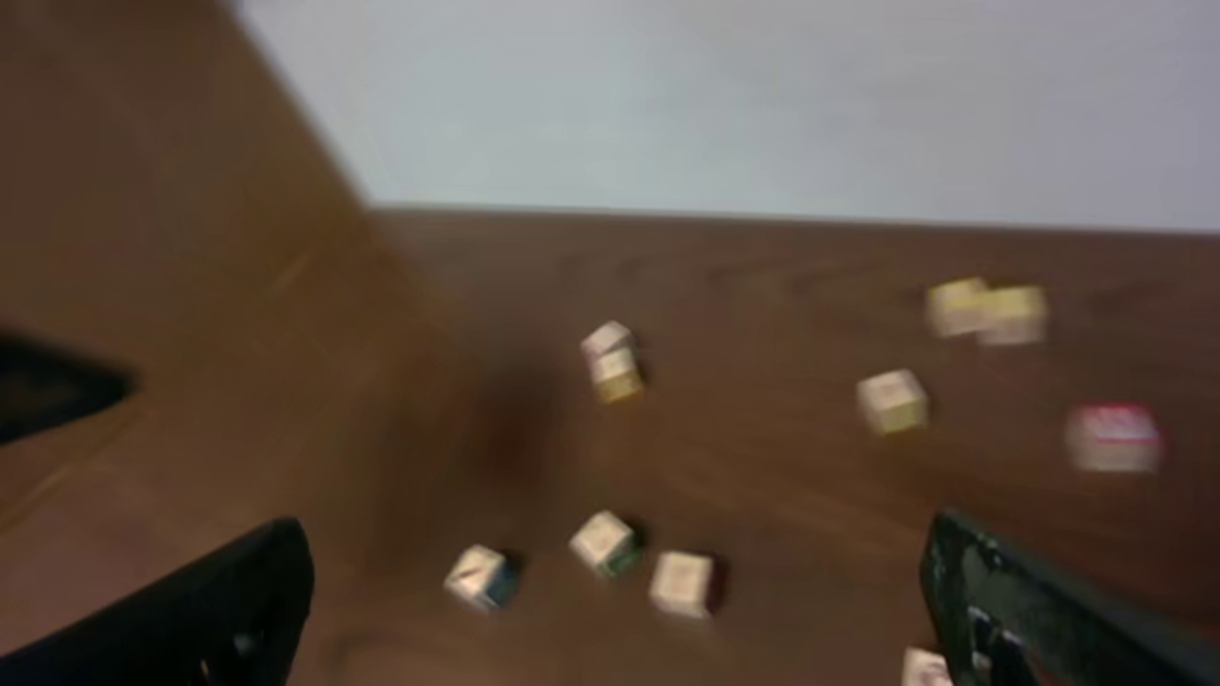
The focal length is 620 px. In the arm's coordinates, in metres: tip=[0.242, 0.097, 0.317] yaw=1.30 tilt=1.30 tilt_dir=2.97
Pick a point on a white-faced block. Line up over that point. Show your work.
White-faced block: at (891, 393)
Going straight down, the gripper lands: below the picture
Gap right in the picture ≈ 0.114 m
Gap up in the picture ≈ 0.262 m
Picture right, in the arm's axes = (cos(yaw), sin(yaw)) = (cos(1.30), sin(1.30)) = (0.267, 0.964)
Picture up, in the arm's axes = (-sin(yaw), cos(yaw)) = (-0.964, 0.267)
Move = gap right · picture right + gap up · picture up = 0.114 · (0.267, 0.964) + 0.262 · (-0.964, 0.267) = (-0.222, 0.180) m
New position = tip + move = (0.242, 0.097) + (-0.222, 0.180) = (0.020, 0.277) m
Length of the move = √((-0.222)² + 0.180²) = 0.286 m
Lined up to begin with (within 0.02 m)? 0.286 ≥ 0.02, so no
